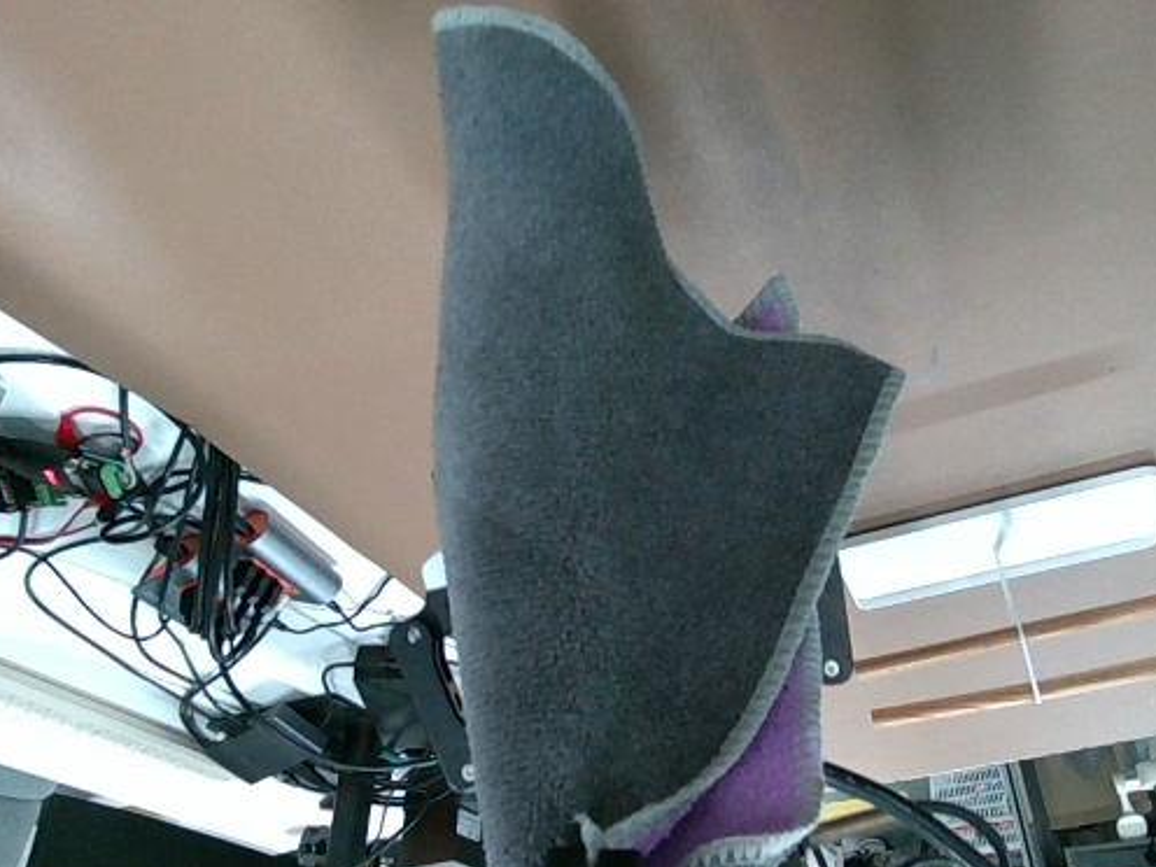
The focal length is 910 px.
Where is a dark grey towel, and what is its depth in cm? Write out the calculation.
Pixel: (653, 464)
Edges: (436, 469), (865, 469)
Apparent size = 865 - 436 = 429 px
Physical size ≈ 9.5 cm
Distance = focal length · physical size / apparent size = 910 · 9.5 / 429 = 20.2 cm
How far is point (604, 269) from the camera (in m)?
0.216
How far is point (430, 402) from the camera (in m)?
0.530
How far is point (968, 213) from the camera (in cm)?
43.9
